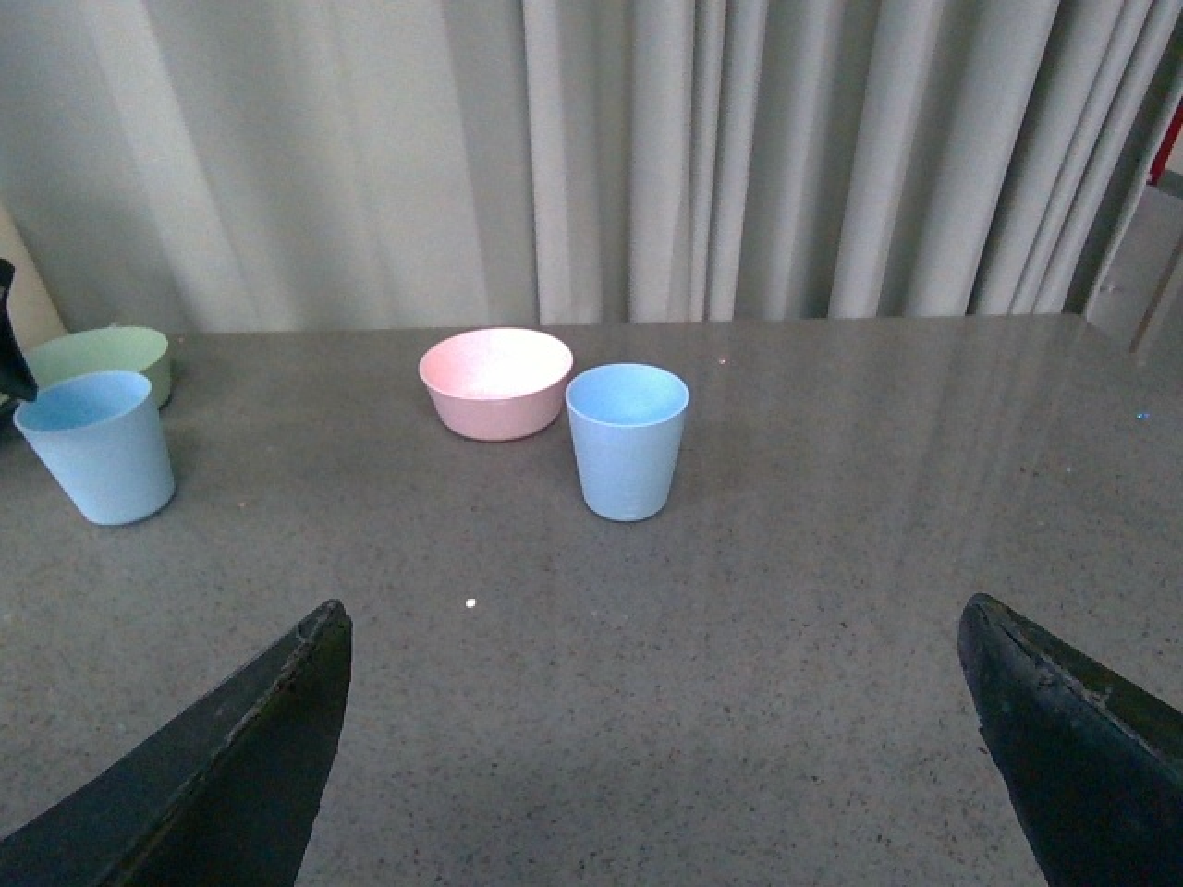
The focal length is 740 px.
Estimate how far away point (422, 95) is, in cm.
62.2
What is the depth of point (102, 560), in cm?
45.2
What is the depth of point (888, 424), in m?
0.585
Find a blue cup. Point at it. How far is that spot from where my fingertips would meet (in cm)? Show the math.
Where the fingertips would meet: at (650, 617), depth ≈ 10.0 cm
Blue cup: at (625, 407), depth ≈ 50.0 cm
Forward = object depth - fingertip depth = 50.0 - 10.0 = 40.0 cm
Right of the fingertips ≈ 1.5 cm
Down from the fingertips ≈ -5.3 cm
Distance = √(forward² + right² + down²) = √(40.0² + 1.5² + (-5.3)²) = 40.4 cm
